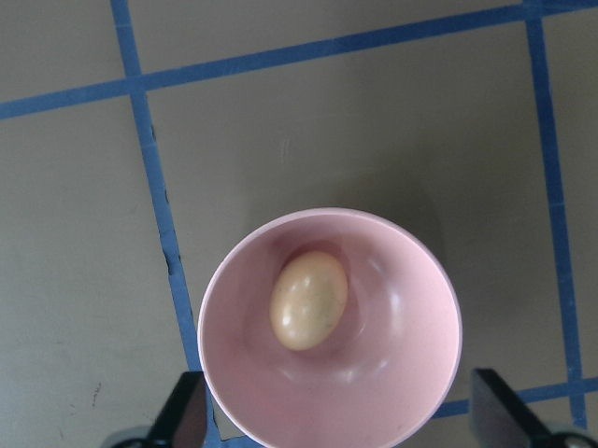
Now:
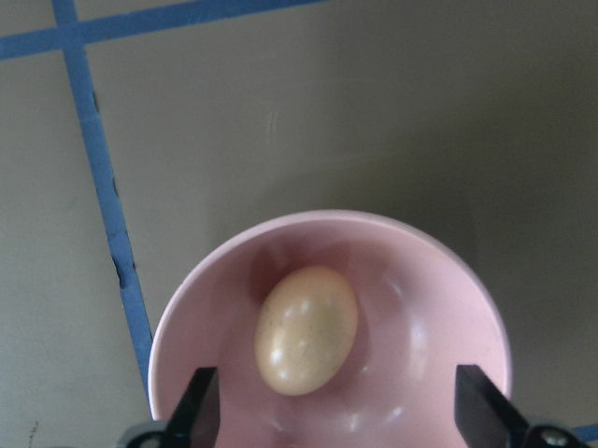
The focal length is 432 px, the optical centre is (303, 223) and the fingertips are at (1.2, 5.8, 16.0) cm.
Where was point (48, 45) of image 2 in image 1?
[118, 91]
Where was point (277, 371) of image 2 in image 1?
[287, 332]
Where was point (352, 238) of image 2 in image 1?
[344, 230]
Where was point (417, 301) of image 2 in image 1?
[394, 279]
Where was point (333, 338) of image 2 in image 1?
[328, 306]
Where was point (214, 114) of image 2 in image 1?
[241, 141]
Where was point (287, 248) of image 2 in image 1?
[295, 238]
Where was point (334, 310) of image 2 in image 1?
[329, 285]
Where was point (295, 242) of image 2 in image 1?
[301, 233]
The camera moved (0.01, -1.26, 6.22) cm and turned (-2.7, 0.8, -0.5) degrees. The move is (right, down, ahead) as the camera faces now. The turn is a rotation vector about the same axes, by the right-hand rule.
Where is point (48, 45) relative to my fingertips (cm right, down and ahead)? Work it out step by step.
In image 1: (118, 91)
Lens distortion: small
Without the rotation = (118, 91) rotated by (2.7, -0.8, 0.5) degrees = (109, 66)
Disparity in x = 109 - 48 = 61 px
Pixels from centre = 109 - 303 = -194 px
Depth = (focal length · move right - pixels from centre · move ahead) / disparity = (432 · 0.01 - (-194) · 6.22) / 61 = (4.32 - (-1206.68)) / 61 = 1211 / 61 = 19.9 cm
Right of the camera = (x - centre x) · depth / focal length = (48 - 303) · 19.9 / 432 = -11.7 cm
Down from the camera = (y - centre y) · depth / focal length = (45 - 223) · 19.9 / 432 = -8.2 cm
Offset = (right, down, depth) - fingertips = (-11.7, -8.2, 19.9) - (1.2, 5.8, 16.0) = (-12.9, -14.0, 3.9) cm
Is that point where the fingertips would close? no
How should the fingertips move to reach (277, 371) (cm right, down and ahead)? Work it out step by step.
In image 1: (287, 332)
Lens distortion: small
Without the rotation = (287, 332) rotated by (2.7, -0.8, 0.5) degrees = (280, 310)
Disparity in y = 310 - 371 = -61 px
Pixels from centre = 310 - 223 = 87 px
Depth = (focal length · move down - pixels from centre · move ahead) / disparity = (432 · (-1.26) - 87 · 6.22) / (-61) = (-544.32 - 541.14) / (-61) = -1085.46 / (-61) = 17.8 cm
Right of the camera = (x - centre x) · depth / focal length = (277 - 303) · 17.8 / 432 = -1.1 cm
Down from the camera = (y - centre y) · depth / focal length = (371 - 223) · 17.8 / 432 = 6.1 cm
Offset = (right, down, depth) - fingertips = (-1.1, 6.1, 17.8) - (1.2, 5.8, 16.0) = (-2.3, 0.3, 1.8) cm
Is that point where the fingertips would close? no
